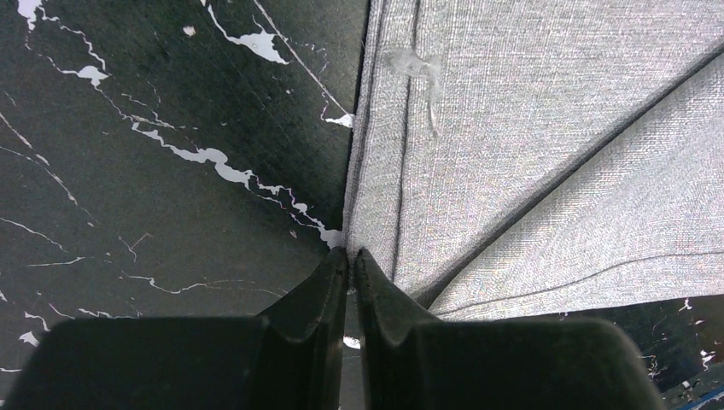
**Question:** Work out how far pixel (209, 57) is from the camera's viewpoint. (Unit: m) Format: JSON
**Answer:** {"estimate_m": 0.101}

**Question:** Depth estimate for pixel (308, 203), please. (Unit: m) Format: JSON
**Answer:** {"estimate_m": 0.133}

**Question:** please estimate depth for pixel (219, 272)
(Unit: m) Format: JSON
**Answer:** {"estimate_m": 0.142}

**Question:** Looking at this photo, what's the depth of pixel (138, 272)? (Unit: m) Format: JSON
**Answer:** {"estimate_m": 0.133}

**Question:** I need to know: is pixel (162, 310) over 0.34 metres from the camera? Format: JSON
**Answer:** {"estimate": false}

